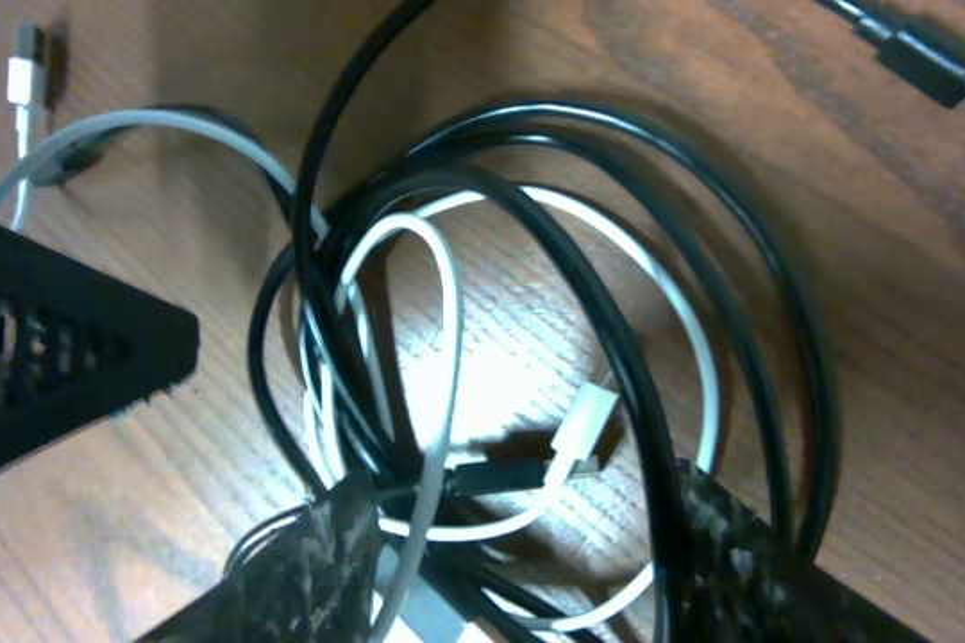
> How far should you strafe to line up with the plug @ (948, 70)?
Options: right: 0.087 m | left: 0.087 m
right: 0.087 m
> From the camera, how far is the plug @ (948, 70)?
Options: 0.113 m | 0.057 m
0.113 m
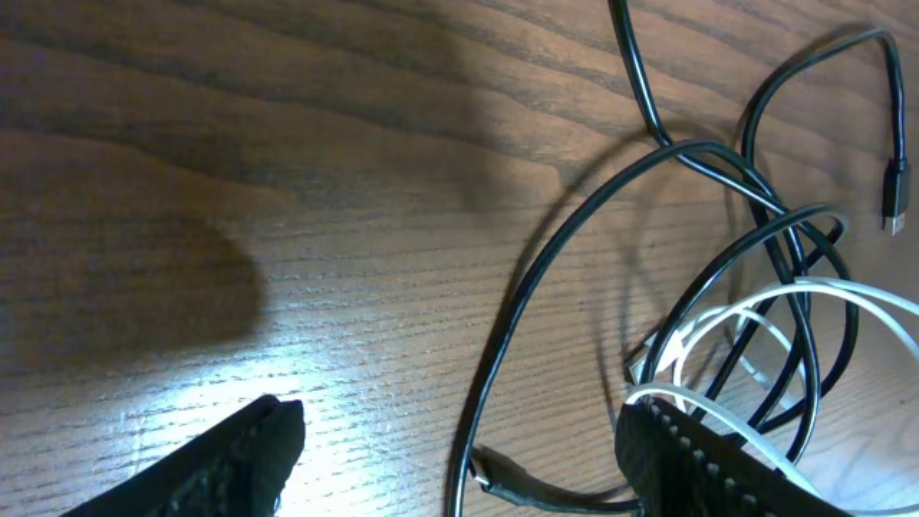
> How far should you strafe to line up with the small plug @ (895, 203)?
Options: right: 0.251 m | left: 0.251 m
right: 0.251 m
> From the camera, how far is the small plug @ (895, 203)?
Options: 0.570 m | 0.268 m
0.268 m
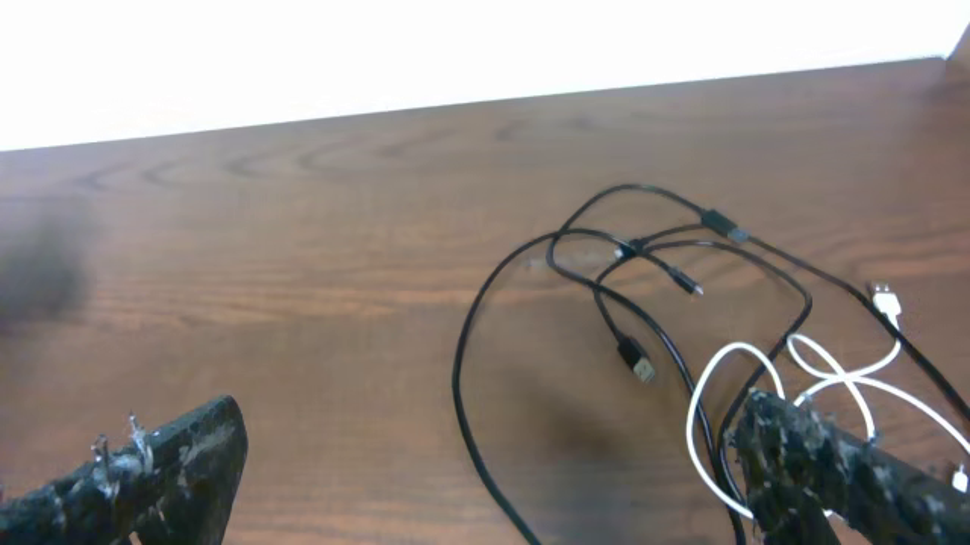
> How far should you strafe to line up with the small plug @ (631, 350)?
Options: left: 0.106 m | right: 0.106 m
right: 0.106 m
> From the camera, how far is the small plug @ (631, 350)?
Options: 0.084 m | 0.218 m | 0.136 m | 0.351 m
0.351 m
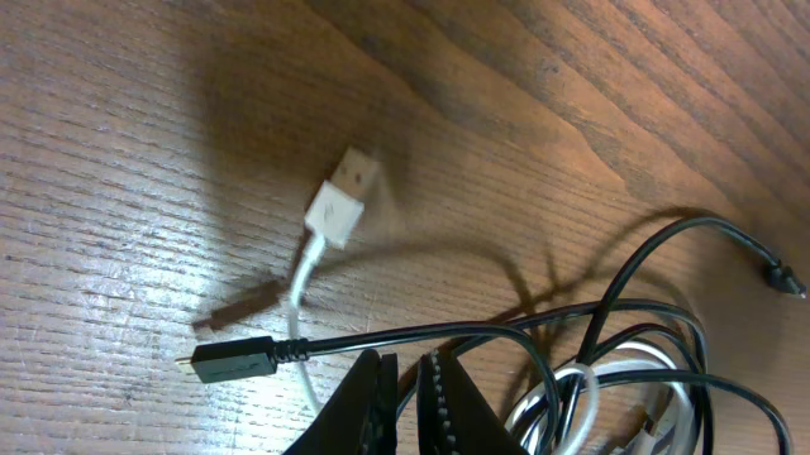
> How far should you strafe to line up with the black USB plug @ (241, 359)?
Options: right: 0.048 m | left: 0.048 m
left: 0.048 m
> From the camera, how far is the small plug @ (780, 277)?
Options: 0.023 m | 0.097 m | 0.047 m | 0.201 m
0.201 m
